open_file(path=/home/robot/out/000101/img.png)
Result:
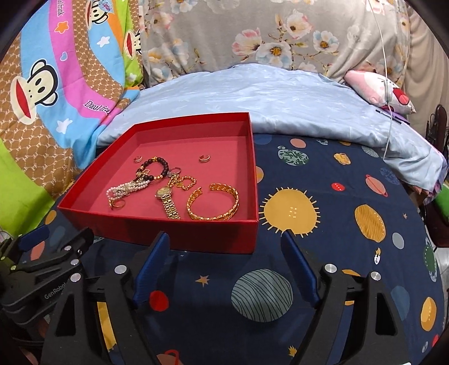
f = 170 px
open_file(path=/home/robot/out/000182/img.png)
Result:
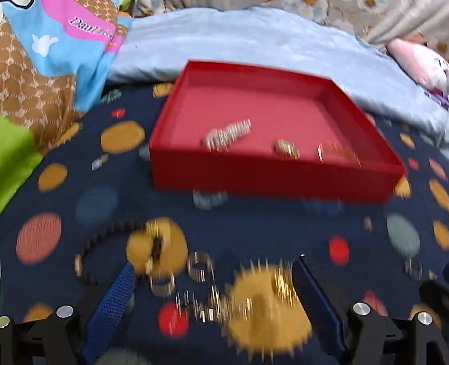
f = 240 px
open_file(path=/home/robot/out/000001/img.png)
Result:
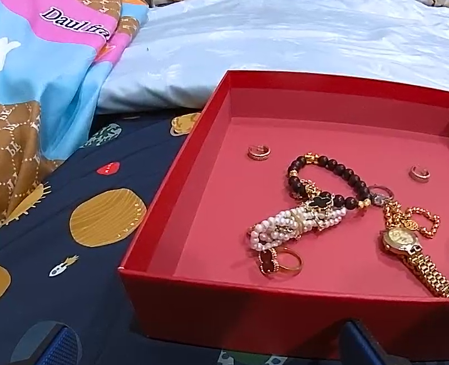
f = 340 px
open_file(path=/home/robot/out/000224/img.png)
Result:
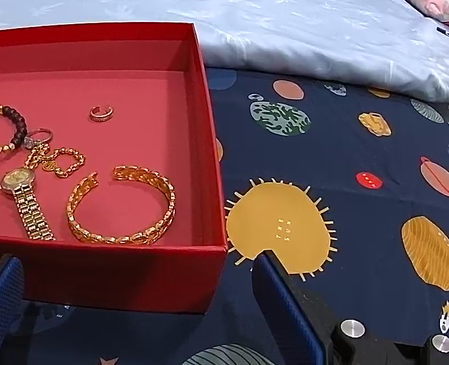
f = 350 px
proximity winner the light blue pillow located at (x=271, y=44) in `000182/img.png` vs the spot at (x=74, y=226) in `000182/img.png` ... the spot at (x=74, y=226) in `000182/img.png`
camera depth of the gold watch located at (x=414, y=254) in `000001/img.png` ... 16.7 centimeters
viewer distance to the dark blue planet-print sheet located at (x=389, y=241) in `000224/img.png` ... 19.7 centimeters
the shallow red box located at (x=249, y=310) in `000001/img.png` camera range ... 11.4 centimeters
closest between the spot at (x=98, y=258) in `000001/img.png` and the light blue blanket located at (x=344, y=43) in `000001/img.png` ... the spot at (x=98, y=258) in `000001/img.png`
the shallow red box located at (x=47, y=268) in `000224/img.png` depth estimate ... 11.4 centimeters
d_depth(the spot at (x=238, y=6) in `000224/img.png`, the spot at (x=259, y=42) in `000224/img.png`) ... 9.1 centimeters
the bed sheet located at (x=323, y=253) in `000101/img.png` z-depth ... 13.9 centimeters
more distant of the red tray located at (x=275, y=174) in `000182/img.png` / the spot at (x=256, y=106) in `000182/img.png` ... the spot at (x=256, y=106) in `000182/img.png`
